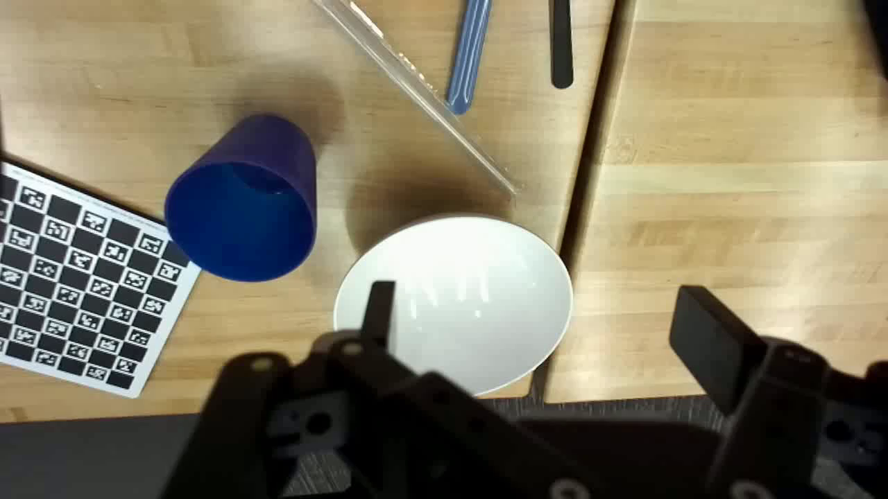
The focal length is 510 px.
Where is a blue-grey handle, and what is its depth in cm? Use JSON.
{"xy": [460, 92], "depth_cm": 34.4}
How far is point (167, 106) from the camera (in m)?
0.34
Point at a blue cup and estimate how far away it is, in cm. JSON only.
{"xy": [241, 198], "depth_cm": 35.5}
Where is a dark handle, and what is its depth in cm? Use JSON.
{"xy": [562, 44], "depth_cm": 33.7}
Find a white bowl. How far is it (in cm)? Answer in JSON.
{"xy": [479, 276], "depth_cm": 41.8}
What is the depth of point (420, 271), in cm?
41.1
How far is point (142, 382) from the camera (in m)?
0.47
